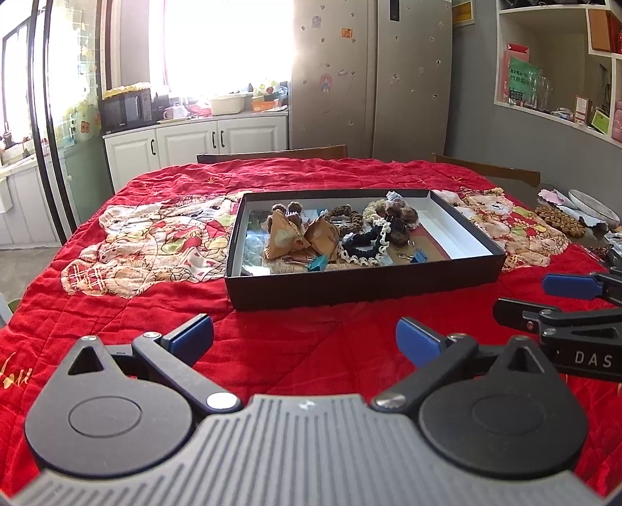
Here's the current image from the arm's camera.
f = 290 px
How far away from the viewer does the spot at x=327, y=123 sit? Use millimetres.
about 1417 millimetres
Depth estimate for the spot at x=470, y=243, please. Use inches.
about 14.1 inches
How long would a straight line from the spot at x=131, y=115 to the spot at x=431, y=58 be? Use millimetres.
about 1929 millimetres
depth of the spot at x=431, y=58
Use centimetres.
about 123.8 centimetres
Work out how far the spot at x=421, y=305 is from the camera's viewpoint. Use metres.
about 0.279 metres
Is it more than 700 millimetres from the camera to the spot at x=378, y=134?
yes
